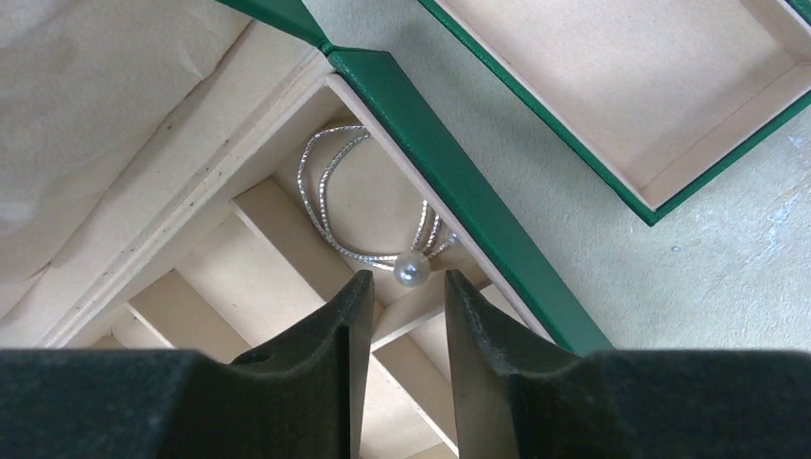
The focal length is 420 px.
The gap from the gripper tips to the pearl bead at 413,270 is around 1 inch.
